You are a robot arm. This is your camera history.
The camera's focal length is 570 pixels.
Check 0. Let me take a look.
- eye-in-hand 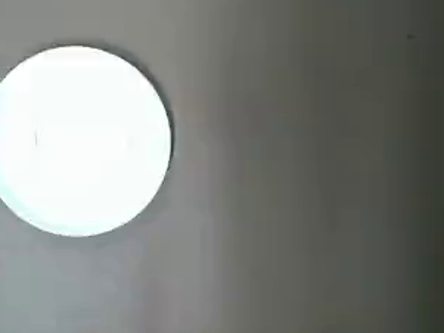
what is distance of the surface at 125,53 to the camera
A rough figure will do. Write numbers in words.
fifty-six centimetres

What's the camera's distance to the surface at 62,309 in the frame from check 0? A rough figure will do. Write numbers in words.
fifty-eight centimetres

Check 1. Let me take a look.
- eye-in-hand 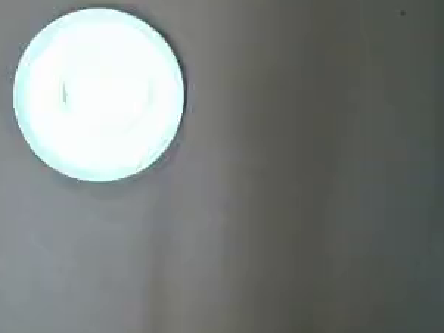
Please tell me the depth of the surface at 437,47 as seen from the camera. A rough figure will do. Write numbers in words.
sixty-seven centimetres

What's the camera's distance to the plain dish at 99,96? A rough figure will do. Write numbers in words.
sixty-two centimetres

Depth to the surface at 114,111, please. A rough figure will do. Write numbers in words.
sixty-three centimetres

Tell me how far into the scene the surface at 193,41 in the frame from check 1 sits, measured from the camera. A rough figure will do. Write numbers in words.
sixty-four centimetres

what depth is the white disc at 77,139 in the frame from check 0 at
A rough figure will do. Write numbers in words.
fifty-six centimetres

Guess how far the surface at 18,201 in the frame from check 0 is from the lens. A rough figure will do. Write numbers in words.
fifty-five centimetres

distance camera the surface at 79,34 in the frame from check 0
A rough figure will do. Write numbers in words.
fifty-five centimetres

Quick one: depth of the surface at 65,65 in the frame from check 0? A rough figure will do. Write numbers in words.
fifty-four centimetres

